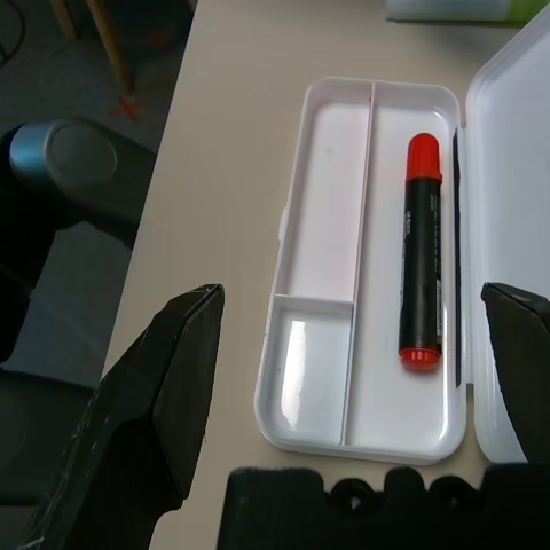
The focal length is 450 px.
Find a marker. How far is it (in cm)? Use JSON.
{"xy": [419, 335], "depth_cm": 19.1}
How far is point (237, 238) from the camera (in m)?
0.228
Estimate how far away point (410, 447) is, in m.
0.185
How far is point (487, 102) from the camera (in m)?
0.235
